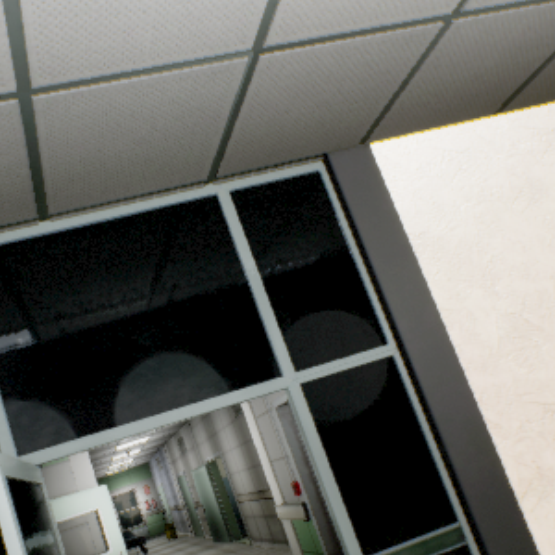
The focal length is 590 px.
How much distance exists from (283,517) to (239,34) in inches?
196

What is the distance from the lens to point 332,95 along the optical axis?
3374 millimetres

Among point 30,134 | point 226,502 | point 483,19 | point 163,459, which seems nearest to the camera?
point 30,134

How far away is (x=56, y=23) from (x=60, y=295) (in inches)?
58.1

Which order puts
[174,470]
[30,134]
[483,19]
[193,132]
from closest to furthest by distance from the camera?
[30,134] < [193,132] < [483,19] < [174,470]

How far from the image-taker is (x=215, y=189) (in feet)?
12.2

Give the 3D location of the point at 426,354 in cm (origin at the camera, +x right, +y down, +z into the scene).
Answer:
(84, 48, 362)

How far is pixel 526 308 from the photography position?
13.1 feet

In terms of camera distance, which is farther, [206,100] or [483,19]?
[483,19]

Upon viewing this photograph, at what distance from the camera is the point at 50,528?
2648 mm

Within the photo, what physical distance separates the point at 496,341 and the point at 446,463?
2.75 feet

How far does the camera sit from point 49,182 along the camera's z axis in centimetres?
298

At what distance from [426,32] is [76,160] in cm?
176

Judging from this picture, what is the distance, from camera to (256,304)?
3530 mm

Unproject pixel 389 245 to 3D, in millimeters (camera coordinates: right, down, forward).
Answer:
(635, -153, 3840)

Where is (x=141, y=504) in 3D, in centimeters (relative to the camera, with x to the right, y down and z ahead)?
(-607, 1012, 2450)

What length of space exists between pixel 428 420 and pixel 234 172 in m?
1.84

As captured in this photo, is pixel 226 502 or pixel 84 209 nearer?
pixel 84 209

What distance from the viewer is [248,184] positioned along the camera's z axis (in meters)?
3.80

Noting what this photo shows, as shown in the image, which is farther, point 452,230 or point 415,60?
point 452,230

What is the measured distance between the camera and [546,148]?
14.9 ft

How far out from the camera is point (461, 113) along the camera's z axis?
4225mm

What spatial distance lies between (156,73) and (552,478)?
3068 mm
